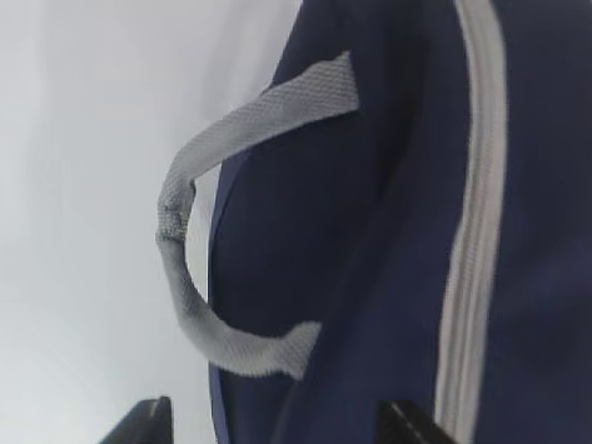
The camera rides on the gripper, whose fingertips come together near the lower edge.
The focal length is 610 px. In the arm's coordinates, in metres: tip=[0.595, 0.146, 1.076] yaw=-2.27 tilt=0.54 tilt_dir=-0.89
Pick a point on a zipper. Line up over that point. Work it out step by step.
Zipper: pixel (476, 19)
Spot straight below the gripper: (228, 406)
Gap right in the picture ≈ 0.078 m
Gap up in the picture ≈ 0.136 m
Picture right, in the arm's axes = (cos(yaw), sin(yaw)) = (cos(-2.27), sin(-2.27)) = (-0.644, -0.765)
Picture up, in the arm's axes = (-sin(yaw), cos(yaw)) = (0.765, -0.644)
Move = gap right * picture right + gap up * picture up = 0.078 * (-0.644, -0.765) + 0.136 * (0.765, -0.644) = (0.054, -0.147) m
Target = tip + move = (0.595, 0.146) + (0.054, -0.147) = (0.649, -0.001) m
Length of the move = sqrt(0.054^2 + (-0.147)^2) = 0.157 m
Already lined up (within 0.02 m)? 0.157 >= 0.02, so no
